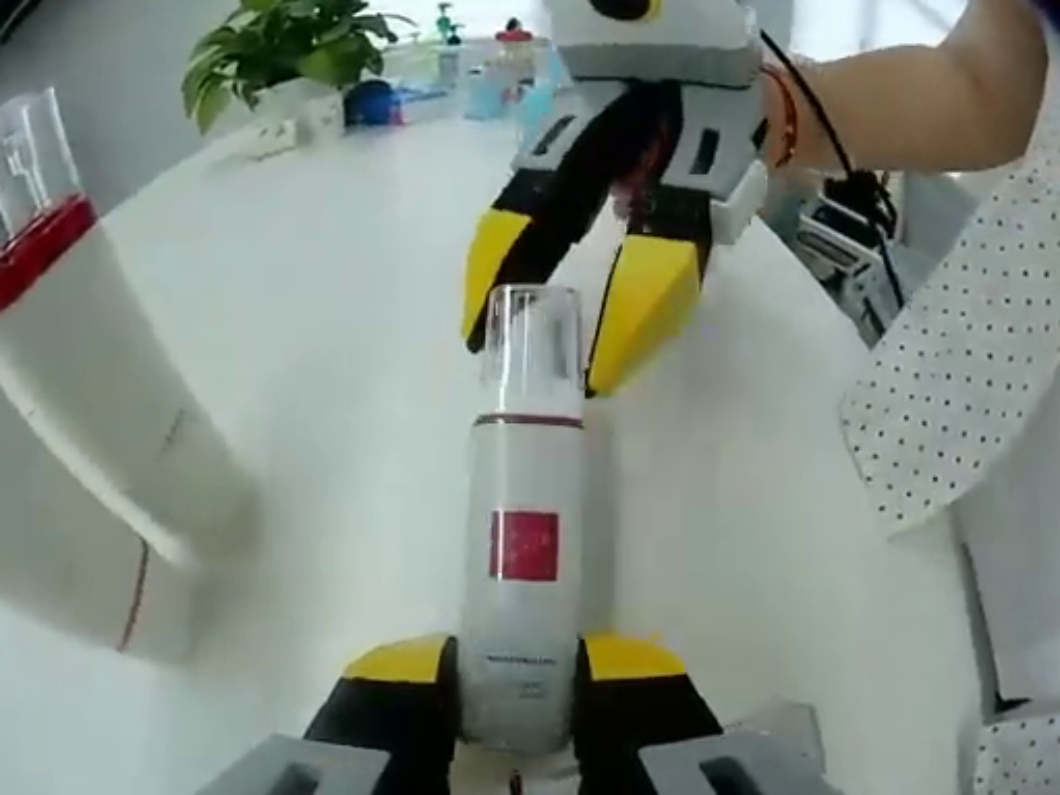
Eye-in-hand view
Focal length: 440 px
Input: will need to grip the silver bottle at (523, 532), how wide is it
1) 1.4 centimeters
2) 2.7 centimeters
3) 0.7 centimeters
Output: 2)
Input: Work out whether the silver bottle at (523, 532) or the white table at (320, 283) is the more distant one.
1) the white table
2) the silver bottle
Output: 1)
